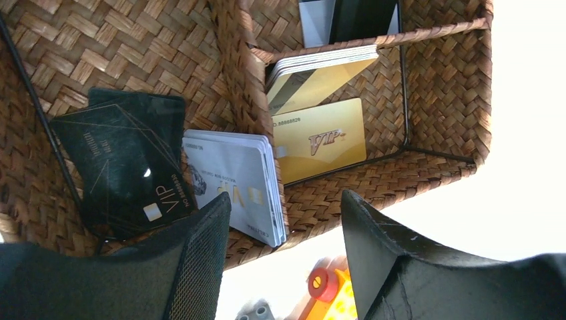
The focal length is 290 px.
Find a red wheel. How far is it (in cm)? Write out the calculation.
Location: (323, 278)
Edges: (323, 268), (323, 301)
Apparent size = 301 - 268 = 33 px
Actual size ≈ 2.7 cm
Distance = focal length × actual size / apparent size = 290 × 2.7 / 33 = 23.7 cm
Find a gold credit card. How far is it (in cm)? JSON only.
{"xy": [319, 137], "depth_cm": 23.7}
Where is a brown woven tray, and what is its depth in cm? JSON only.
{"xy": [126, 45], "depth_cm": 17.6}
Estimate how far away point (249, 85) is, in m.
0.142
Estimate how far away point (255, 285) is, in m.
0.246
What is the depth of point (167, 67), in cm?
18.7
